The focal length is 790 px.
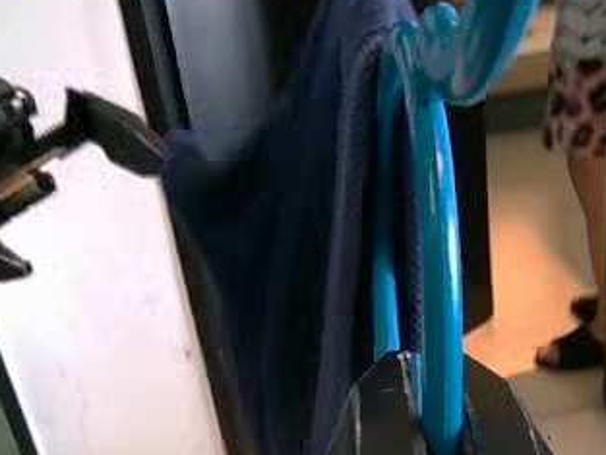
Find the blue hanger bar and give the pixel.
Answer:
[442,210]

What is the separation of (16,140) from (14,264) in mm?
62

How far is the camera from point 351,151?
12.8cm

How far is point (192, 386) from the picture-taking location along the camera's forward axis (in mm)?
1298

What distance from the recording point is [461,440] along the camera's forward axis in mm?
78

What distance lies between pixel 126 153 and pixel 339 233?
9.58 inches

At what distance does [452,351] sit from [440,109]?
1.07 inches

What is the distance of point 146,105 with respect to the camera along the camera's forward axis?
45.05 inches

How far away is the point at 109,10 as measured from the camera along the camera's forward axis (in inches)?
43.57

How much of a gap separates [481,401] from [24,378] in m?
1.31

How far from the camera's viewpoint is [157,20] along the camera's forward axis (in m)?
1.13

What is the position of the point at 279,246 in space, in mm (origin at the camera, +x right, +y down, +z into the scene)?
(-5, 5, 179)

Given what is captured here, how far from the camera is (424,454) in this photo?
75 mm

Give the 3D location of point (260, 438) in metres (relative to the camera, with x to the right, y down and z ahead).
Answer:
(-0.010, 0.052, 0.191)

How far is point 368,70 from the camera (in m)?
0.13
